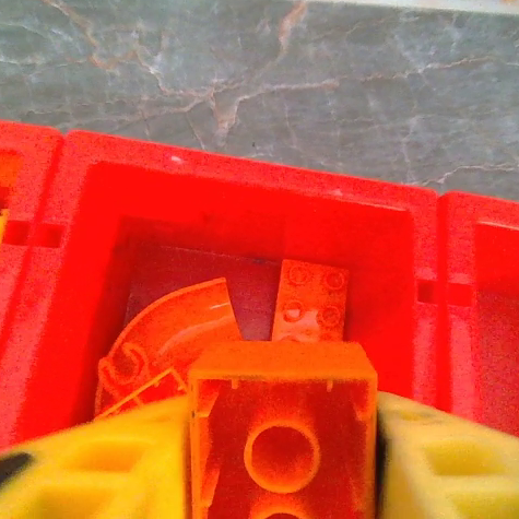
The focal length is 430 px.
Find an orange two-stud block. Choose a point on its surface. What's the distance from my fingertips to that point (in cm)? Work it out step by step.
Where the fingertips would meet: at (278, 416), depth ≈ 9.4 cm
Orange two-stud block: at (284, 414), depth ≈ 7.4 cm
Forward = object depth − fingertip depth = 7.4 − 9.4 = -2.0 cm
Right of the fingertips ≈ 0.1 cm
Down from the fingertips ≈ -0.8 cm
Straight-line distance = √(forward² + right² + down²) = √((-2.0)² + 0.1² + (-0.8)²) = 2.2 cm
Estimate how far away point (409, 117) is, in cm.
24.0
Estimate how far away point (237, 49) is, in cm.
24.0
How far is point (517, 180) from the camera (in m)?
0.24
